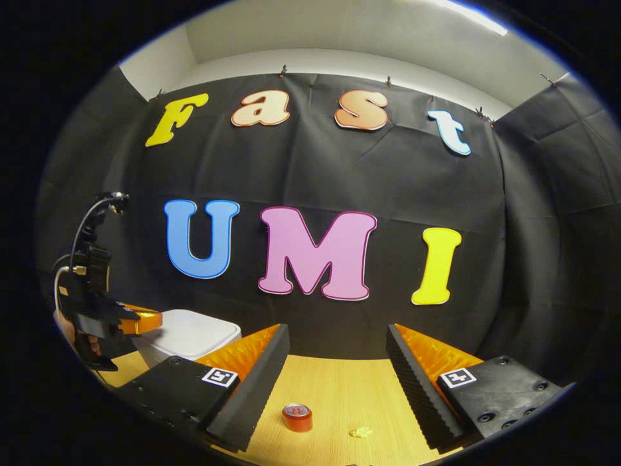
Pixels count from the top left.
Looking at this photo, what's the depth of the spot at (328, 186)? Approximately 62.7 cm.
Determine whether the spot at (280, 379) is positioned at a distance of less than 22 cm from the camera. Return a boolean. False
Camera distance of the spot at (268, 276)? Approximately 63.5 cm.
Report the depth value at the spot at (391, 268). Approximately 60.2 cm.
